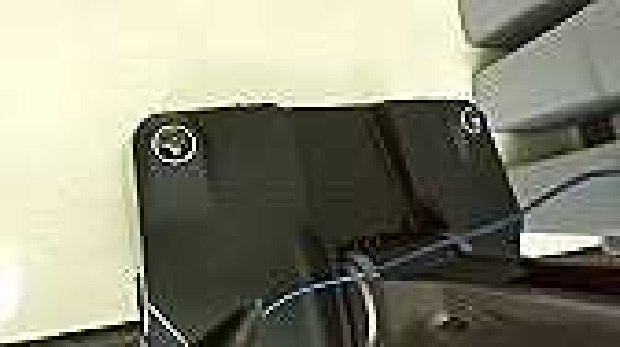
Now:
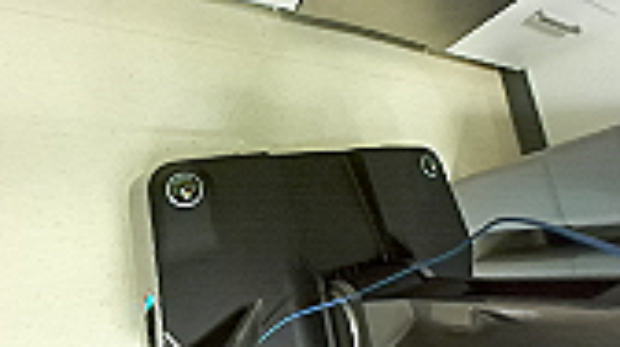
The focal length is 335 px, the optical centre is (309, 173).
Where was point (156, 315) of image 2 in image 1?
[142, 282]
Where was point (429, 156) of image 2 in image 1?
[471, 109]
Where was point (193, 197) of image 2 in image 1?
[184, 153]
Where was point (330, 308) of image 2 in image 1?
[343, 284]
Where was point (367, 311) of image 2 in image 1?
[386, 290]
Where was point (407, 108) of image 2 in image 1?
[446, 62]
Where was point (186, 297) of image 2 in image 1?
[175, 267]
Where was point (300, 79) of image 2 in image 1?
[322, 28]
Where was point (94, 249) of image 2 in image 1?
[97, 212]
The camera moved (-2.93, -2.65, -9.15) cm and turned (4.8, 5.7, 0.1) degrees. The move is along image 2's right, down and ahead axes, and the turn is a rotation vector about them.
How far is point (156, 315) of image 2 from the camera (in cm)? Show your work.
In image 1: (142, 282)
Lens distortion: small
Without the rotation = (142, 282) rotated by (-4.8, -5.7, -0.1) degrees = (92, 322)
Disparity in x = 92 - 156 = -64 px
Pixels from centre = 92 - 309 = -217 px
Depth = (focal length × move right - pixels from centre × move ahead) / disparity = (335 × (-2.93) - (-217) × (-9.15)) / (-64) = (-981.55 - 1985.55) / (-64) = -2967.1 / (-64) = 46.4 cm
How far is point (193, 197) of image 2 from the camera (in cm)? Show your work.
In image 1: (184, 153)
Lens distortion: small
Without the rotation = (184, 153) rotated by (-4.8, -5.7, -0.1) degrees = (145, 181)
Disparity in x = 145 - 193 = -48 px
Pixels from centre = 145 - 309 = -164 px
Depth = (focal length × move right - pixels from centre × move ahead) / disparity = (335 × (-2.93) - (-164) × (-9.15)) / (-48) = (-981.55 - 1500.6) / (-48) = -2482.15 / (-48) = 51.7 cm
